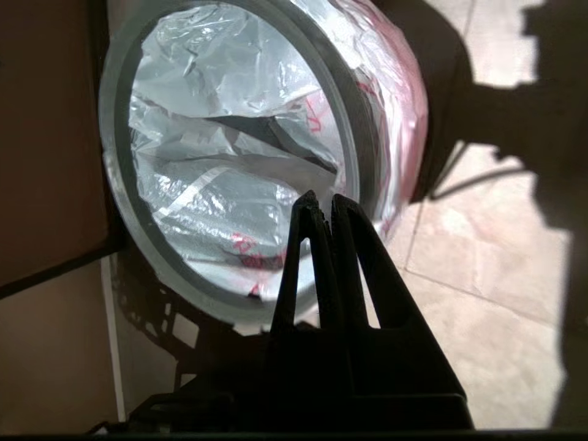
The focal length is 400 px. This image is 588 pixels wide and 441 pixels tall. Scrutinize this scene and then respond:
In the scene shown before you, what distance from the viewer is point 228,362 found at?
2.669 feet

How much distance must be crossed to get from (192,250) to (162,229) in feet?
0.13

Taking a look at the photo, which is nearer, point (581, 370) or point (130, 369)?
point (581, 370)

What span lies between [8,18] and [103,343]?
2.662 ft

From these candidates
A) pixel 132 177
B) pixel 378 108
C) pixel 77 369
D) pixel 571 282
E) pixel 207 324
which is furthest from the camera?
pixel 77 369

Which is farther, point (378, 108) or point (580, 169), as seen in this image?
point (580, 169)

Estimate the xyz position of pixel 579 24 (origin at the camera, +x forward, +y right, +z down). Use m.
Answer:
(0.370, 0.272, -0.187)

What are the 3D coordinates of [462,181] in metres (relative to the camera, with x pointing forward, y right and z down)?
(0.469, 0.201, -0.046)

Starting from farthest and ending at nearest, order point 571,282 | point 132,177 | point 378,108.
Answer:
point 571,282
point 132,177
point 378,108

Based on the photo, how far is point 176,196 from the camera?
1.184 feet

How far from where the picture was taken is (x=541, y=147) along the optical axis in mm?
416

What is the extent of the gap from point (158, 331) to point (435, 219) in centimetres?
70.4

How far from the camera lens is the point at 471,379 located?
0.54 meters

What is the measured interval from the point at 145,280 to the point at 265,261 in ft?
2.16

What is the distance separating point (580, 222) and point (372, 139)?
32.0cm

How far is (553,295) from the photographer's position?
17.76 inches

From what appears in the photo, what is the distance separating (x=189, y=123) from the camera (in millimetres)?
338

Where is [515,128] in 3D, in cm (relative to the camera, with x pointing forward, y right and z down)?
(42.4, 24.0, -10.0)

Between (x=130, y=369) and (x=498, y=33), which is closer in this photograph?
(x=498, y=33)

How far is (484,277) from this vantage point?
1.603 ft

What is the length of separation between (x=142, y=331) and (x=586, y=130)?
950 millimetres

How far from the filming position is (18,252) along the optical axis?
0.73m

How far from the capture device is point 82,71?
0.72 meters
